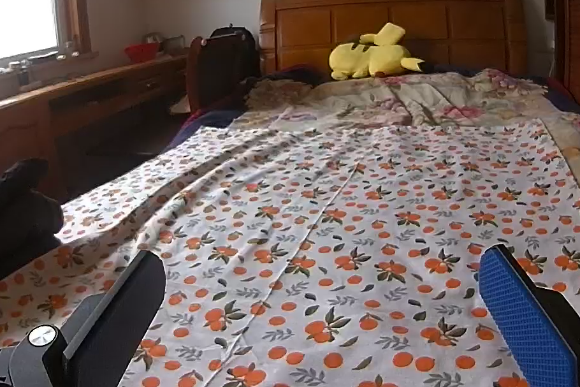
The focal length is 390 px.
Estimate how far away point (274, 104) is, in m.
1.784
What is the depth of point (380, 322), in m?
0.417
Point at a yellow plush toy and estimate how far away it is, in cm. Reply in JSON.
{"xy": [378, 53], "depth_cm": 193.1}
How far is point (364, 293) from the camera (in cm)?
47.8
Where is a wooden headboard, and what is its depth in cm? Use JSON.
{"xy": [459, 25], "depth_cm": 198.2}
